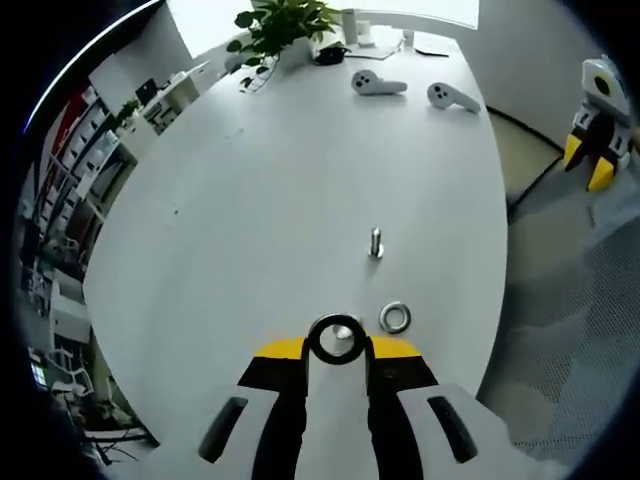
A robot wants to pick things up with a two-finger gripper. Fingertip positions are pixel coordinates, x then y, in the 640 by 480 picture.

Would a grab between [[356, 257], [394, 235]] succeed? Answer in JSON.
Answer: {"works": true}

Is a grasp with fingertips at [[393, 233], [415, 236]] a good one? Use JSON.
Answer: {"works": false, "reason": "misses"}

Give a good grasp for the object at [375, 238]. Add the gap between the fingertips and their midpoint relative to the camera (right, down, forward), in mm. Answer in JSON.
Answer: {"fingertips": [[364, 243], [386, 246]], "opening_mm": 25, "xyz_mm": [46, 2, 228]}

